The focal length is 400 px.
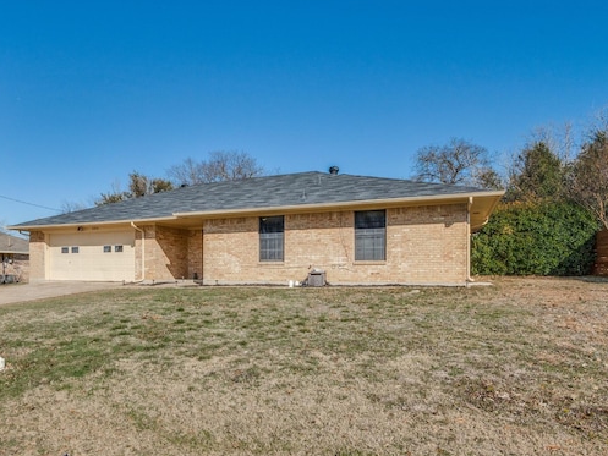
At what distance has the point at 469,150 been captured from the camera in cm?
3306

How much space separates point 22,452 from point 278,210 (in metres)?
10.6

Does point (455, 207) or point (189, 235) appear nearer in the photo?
point (455, 207)

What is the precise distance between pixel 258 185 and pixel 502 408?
579 inches

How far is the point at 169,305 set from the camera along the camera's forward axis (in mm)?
9545

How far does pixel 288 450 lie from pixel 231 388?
54.4 inches

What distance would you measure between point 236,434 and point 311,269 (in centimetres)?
1001

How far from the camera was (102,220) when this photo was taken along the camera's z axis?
16.4 metres

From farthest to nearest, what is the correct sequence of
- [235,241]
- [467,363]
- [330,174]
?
[330,174]
[235,241]
[467,363]

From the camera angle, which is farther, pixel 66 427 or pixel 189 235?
pixel 189 235

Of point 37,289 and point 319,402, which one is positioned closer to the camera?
point 319,402

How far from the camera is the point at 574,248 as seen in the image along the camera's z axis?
16.0 meters

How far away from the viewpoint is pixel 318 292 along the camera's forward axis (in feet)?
36.6

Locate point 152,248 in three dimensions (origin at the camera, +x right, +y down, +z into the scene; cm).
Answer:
(-599, 81, 1585)

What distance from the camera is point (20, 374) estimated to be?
4762 millimetres

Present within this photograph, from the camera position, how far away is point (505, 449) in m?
2.72

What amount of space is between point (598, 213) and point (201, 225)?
18769 millimetres

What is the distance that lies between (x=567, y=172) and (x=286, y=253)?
66.7 ft

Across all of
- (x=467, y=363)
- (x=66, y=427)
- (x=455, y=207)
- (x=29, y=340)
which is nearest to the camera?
(x=66, y=427)

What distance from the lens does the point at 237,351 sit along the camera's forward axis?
17.7 ft

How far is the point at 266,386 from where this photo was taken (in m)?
4.08

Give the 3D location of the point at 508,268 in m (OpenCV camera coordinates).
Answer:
(8.49, 1.67, 16.50)

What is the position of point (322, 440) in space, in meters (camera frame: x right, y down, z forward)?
(0.14, 1.57, 2.98)
